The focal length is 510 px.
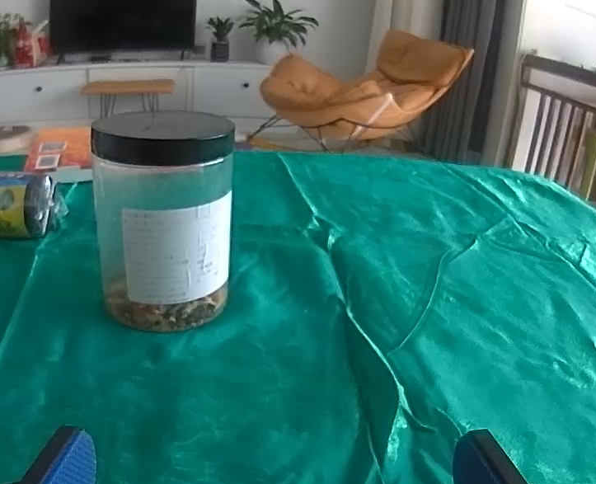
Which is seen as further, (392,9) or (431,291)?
(392,9)

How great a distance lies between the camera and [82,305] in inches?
12.16

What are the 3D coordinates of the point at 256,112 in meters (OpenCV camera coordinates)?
(-0.228, -0.740, 2.842)

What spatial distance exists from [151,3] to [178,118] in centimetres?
275.6

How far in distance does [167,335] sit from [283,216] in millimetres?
203

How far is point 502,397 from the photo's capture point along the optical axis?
0.268 m

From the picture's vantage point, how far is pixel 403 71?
2304 millimetres

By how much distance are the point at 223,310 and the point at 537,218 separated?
424 millimetres

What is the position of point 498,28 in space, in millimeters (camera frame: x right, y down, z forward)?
(1017, -1100, 2294)

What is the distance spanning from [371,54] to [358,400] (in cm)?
281.9

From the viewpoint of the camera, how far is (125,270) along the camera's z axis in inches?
11.01

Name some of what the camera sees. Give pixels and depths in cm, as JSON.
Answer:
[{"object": "black lid", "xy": [164, 141], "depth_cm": 25.1}, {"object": "shiny green cloth", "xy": [442, 327], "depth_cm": 32.6}]

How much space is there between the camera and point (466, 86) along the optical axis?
247.5 centimetres

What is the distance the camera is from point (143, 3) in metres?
2.595

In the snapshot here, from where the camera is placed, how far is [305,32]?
2.834 m

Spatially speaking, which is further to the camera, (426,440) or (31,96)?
(31,96)

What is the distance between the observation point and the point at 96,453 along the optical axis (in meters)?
0.202

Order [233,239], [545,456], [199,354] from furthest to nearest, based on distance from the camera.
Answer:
[233,239] > [199,354] > [545,456]
